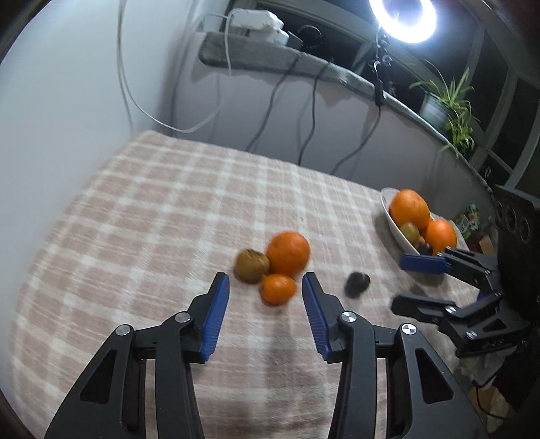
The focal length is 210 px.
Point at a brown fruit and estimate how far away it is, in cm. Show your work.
Position in the image: (252, 264)
Edges: (235, 260), (267, 273)
Size in pixels = √((267 − 235)² + (273 − 260)²) = 35 px
True size ≈ 2.6 cm
Distance = focal length × true size ÷ size in pixels = 210 × 2.6 ÷ 35 = 15.6 cm
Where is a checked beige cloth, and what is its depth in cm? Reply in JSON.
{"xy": [165, 215], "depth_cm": 18.5}
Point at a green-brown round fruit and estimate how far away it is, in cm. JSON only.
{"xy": [409, 230], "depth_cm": 23.6}
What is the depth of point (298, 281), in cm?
18.0
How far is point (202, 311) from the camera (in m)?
0.08
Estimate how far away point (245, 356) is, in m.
0.12
